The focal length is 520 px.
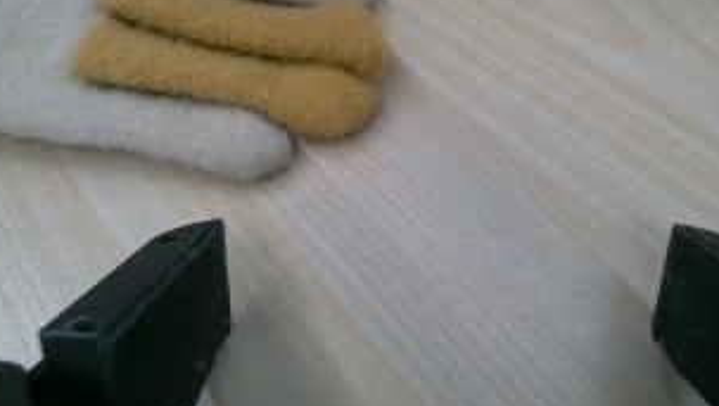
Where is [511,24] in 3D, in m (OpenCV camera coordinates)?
(0.042, -0.049, 0.141)

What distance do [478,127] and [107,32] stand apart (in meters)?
0.09

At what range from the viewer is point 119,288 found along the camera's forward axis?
68mm

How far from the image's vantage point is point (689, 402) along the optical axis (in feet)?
0.30

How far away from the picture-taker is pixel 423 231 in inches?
4.44

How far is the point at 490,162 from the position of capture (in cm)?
12.0

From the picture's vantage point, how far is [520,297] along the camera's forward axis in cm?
10.4

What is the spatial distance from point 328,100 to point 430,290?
47 mm

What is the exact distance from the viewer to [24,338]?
10.7cm

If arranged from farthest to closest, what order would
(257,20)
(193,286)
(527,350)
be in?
(257,20) → (527,350) → (193,286)

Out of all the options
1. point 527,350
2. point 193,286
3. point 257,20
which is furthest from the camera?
point 257,20

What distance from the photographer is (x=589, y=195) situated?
115 millimetres

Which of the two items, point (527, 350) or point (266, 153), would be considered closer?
point (527, 350)

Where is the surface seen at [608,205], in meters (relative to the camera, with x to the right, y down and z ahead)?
(0.056, 0.001, 0.113)

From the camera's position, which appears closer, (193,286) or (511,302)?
(193,286)

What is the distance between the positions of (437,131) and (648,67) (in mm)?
60

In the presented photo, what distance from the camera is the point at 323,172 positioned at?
0.12m

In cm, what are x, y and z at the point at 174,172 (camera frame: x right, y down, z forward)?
(-4.3, -0.7, 12.4)

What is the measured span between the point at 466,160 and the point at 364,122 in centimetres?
2.7

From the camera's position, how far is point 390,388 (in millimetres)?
98

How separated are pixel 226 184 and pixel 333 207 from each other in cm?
2.6

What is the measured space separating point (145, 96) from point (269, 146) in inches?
1.22

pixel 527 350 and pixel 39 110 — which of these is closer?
pixel 527 350
